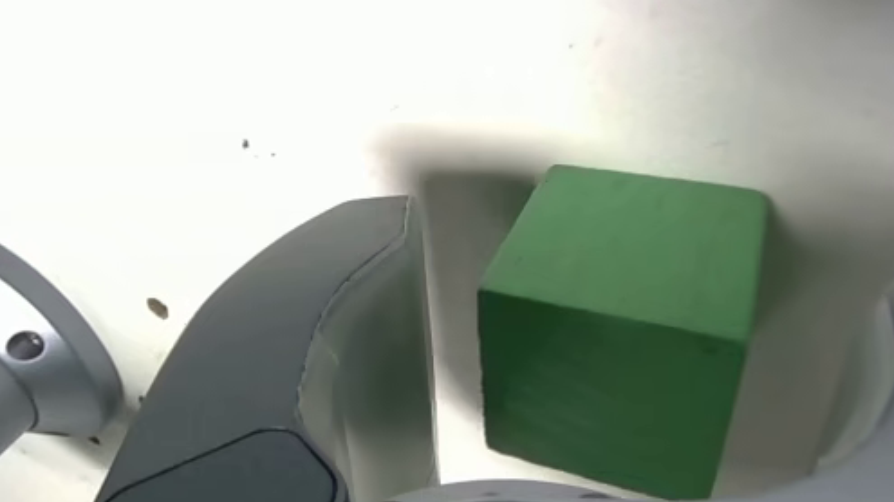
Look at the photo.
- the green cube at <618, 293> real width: 39 millimeters
